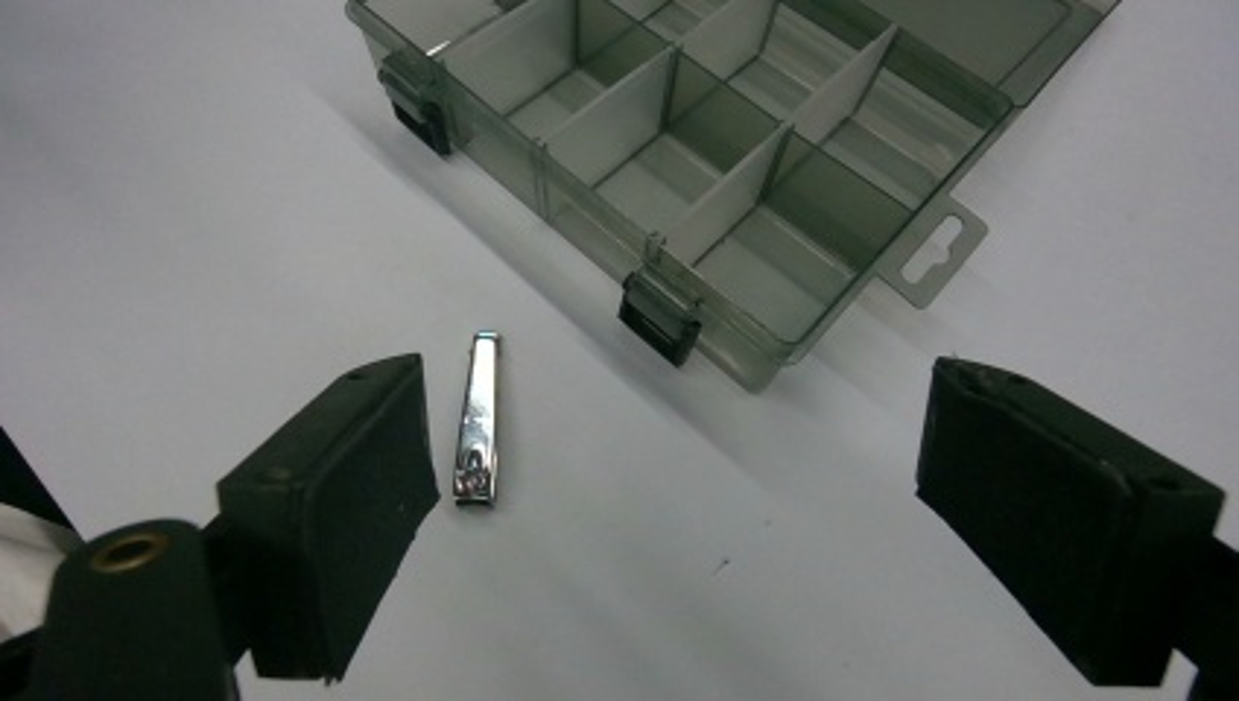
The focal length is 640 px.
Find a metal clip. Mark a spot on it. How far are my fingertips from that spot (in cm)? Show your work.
Where the fingertips would meet: pixel (668, 386), depth ~ 11.2 cm
Metal clip: pixel (474, 474), depth ~ 18.3 cm
Ahead = object depth - fingertip depth = 18.3 - 11.2 = 7.1 cm
Right of the fingertips ~ -5.0 cm
Down from the fingertips ~ 3.0 cm
Distance = sqrt(ahead**2 + right**2 + down**2) = sqrt(7.1**2 + (-5.0)**2 + 3.0**2) = 9.2 cm
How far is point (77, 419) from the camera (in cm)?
19.1
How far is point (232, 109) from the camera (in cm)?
24.4
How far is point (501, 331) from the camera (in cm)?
21.1
